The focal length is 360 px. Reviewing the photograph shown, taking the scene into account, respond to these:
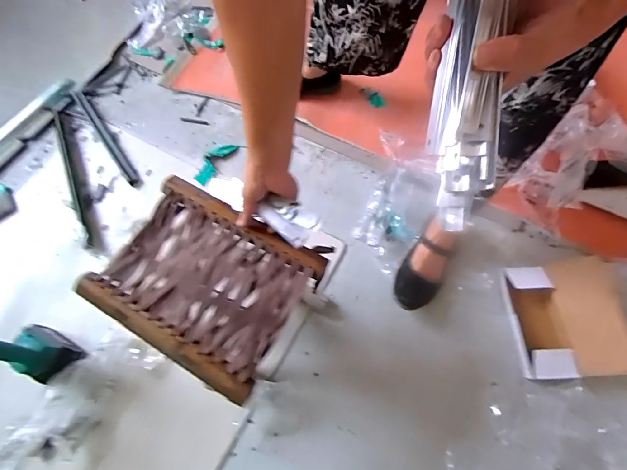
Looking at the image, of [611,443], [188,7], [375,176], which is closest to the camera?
[611,443]

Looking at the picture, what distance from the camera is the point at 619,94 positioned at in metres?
0.994

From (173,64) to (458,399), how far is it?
1.203 meters

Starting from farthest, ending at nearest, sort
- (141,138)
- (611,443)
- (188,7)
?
(188,7), (141,138), (611,443)

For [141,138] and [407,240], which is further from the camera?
[141,138]

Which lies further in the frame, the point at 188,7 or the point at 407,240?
the point at 188,7

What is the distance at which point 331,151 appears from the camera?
0.962m

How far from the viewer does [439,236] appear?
746mm

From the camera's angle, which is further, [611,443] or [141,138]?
[141,138]

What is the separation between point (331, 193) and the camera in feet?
2.999

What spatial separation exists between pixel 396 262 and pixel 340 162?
315 millimetres

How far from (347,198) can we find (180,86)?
656 mm

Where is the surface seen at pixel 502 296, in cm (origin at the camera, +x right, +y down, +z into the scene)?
(40.0, 13.1, 75.1)

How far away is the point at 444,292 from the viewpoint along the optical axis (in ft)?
2.545

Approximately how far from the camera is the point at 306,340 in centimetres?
74.3

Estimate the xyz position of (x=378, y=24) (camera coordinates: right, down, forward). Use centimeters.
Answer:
(13.0, -42.0, 70.9)

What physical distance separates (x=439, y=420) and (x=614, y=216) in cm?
65.2

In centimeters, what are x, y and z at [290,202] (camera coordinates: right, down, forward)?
(-3.5, -4.9, 53.1)

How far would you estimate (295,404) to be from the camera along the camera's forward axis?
696mm

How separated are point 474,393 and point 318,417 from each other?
0.307 metres

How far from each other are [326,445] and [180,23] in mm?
1280

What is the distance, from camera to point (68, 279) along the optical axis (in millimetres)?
865

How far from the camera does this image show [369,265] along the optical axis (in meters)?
0.821
